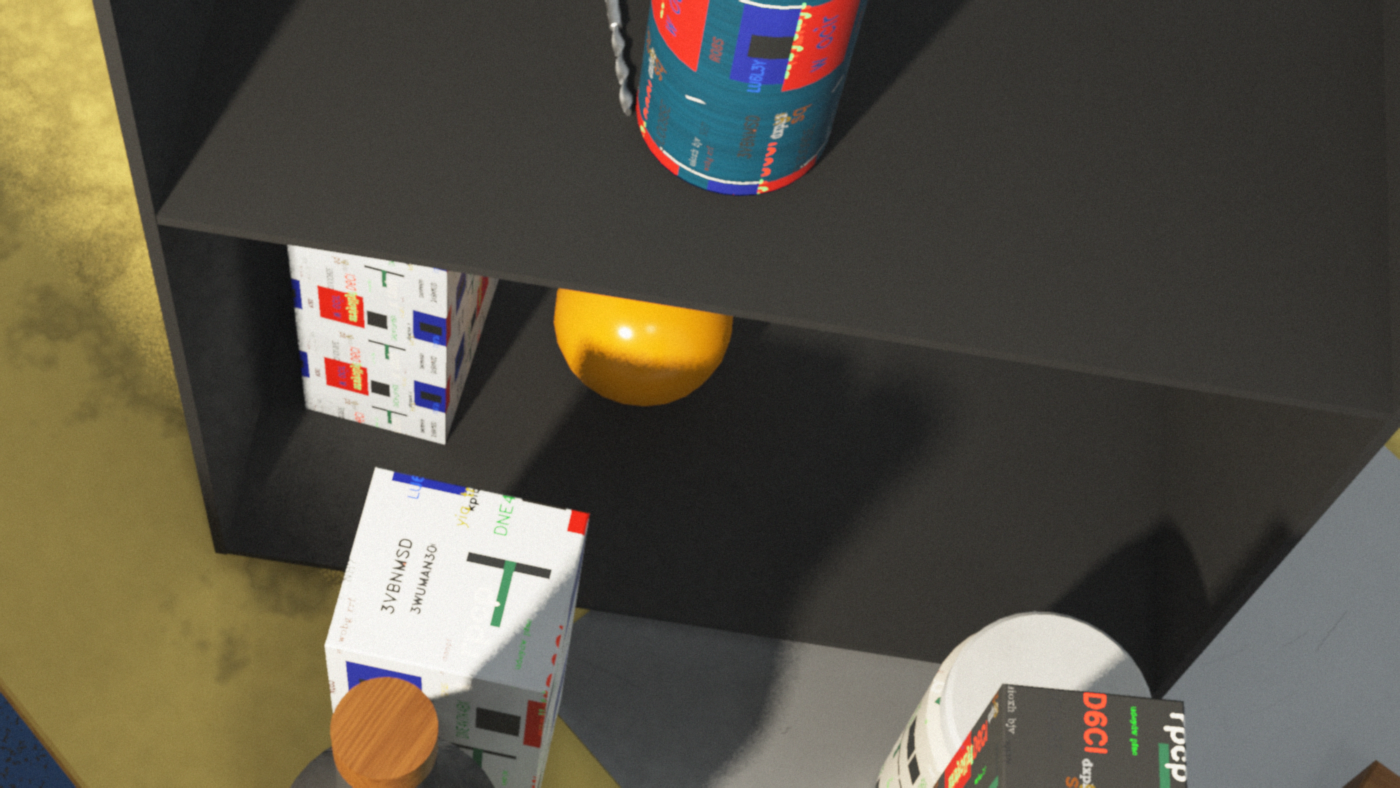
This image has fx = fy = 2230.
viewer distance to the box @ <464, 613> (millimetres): 754
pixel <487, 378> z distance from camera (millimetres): 1008
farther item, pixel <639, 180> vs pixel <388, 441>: pixel <388, 441>
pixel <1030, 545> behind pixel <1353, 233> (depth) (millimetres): 238
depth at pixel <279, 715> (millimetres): 935
